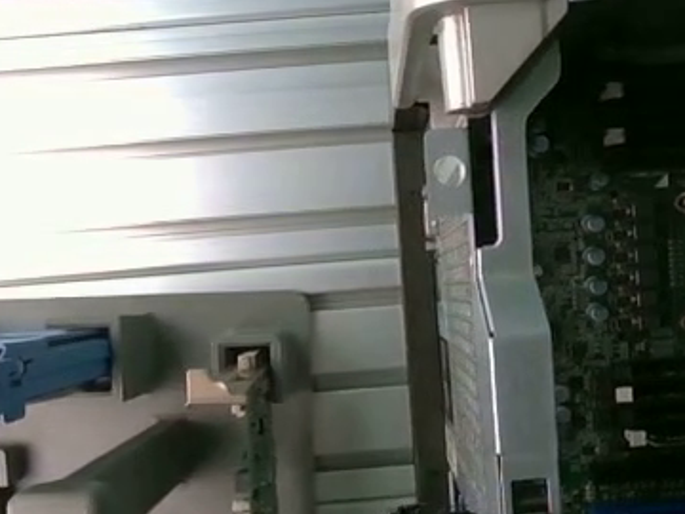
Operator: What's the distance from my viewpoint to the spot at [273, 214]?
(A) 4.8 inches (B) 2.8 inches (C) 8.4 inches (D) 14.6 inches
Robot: (D)
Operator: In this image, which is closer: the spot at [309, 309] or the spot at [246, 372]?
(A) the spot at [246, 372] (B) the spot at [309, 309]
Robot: (A)
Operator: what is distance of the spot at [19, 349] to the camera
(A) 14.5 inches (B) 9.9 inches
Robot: (B)
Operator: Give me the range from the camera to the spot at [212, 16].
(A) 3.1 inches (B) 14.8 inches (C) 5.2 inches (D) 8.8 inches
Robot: (B)
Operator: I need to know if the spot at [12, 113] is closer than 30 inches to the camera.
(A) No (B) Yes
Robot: (B)
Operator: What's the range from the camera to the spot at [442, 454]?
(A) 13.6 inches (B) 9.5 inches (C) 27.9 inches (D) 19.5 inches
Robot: (A)
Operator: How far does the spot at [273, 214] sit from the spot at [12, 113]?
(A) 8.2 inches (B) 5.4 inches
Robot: (B)
